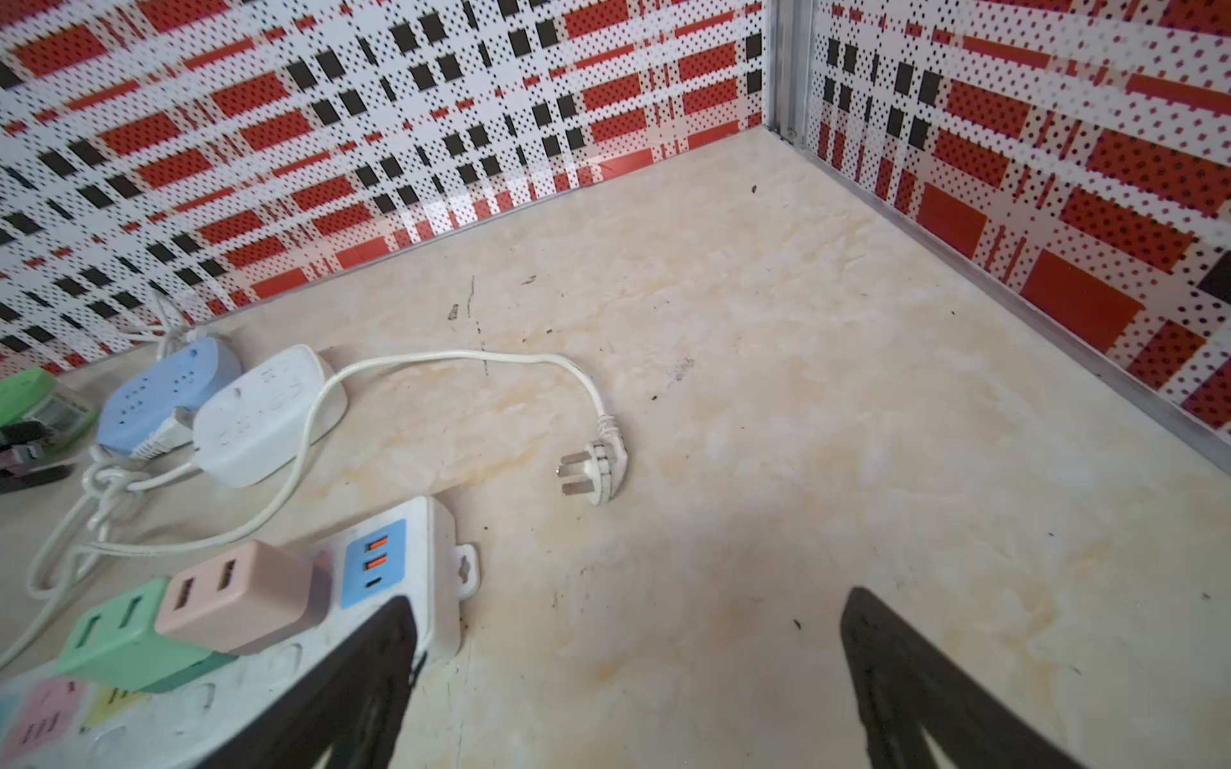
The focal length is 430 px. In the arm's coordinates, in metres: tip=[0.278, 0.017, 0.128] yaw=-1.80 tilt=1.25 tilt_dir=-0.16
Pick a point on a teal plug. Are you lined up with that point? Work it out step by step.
Teal plug: at (117, 652)
Spot straight below the gripper: (684, 717)
Error right in the image: about -0.220 m
Error up in the image: about 0.020 m
Image right, in the arm's axes = (cos(yaw), sin(yaw)) = (cos(-1.80), sin(-1.80)) = (-0.227, -0.974)
Image up, in the arm's axes = (-sin(yaw), cos(yaw)) = (0.974, -0.227)
Move = error right * image right + error up * image up = -0.220 * (-0.227, -0.974) + 0.020 * (0.974, -0.227) = (0.069, 0.210) m
Goal = tip + move = (0.278, 0.017) + (0.069, 0.210) = (0.347, 0.227) m
Distance to move = sqrt(0.069^2 + 0.210^2) = 0.221 m
Lined up (within 0.02 m)? 0.221 >= 0.02, so no
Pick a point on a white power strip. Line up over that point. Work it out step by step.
White power strip: at (228, 698)
Spot straight below the gripper: (684, 717)
Error right in the image: about -0.204 m
Error up in the image: about 0.012 m
Image right, in the arm's axes = (cos(yaw), sin(yaw)) = (cos(-1.80), sin(-1.80)) = (-0.227, -0.974)
Image up, in the arm's axes = (-sin(yaw), cos(yaw)) = (0.974, -0.227)
Move = error right * image right + error up * image up = -0.204 * (-0.227, -0.974) + 0.012 * (0.974, -0.227) = (0.058, 0.196) m
Goal = tip + move = (0.278, 0.017) + (0.058, 0.196) = (0.336, 0.213) m
Distance to move = sqrt(0.058^2 + 0.196^2) = 0.204 m
Lined up already (within 0.02 m)? 0.204 >= 0.02, so no
